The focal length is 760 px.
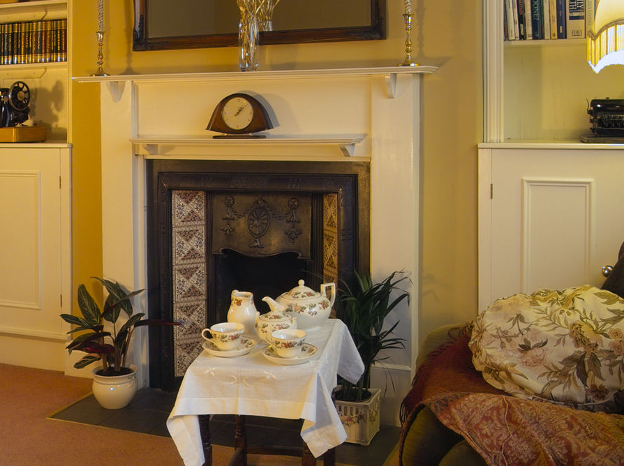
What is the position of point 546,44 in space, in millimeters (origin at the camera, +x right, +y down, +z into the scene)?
(937, -752, 3029)

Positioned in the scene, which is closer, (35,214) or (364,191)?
(364,191)

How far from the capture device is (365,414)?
9.48 ft

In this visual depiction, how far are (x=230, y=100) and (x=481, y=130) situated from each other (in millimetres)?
1024

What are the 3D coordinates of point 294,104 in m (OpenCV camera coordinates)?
(-0.07, -0.53, 3.12)

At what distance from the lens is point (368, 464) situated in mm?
2757

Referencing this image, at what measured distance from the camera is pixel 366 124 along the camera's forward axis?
305 centimetres

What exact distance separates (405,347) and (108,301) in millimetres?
1317

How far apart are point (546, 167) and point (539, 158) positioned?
4cm

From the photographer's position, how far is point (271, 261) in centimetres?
344

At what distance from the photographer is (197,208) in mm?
3446

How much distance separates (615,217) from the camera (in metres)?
2.80

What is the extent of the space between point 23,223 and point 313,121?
1.62 meters

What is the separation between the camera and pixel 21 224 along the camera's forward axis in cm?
373

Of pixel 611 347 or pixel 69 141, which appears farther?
pixel 69 141

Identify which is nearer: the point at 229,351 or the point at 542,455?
the point at 542,455

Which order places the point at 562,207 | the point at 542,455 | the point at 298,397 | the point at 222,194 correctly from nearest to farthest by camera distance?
the point at 542,455 → the point at 298,397 → the point at 562,207 → the point at 222,194

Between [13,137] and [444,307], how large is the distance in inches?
89.3

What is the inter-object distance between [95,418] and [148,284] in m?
0.62

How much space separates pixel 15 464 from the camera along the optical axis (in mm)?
2750

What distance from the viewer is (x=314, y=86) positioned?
3082mm

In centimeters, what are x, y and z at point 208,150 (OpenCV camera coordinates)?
(-45, -36, 327)

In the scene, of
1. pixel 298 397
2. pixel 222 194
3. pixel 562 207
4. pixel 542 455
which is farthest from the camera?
pixel 222 194
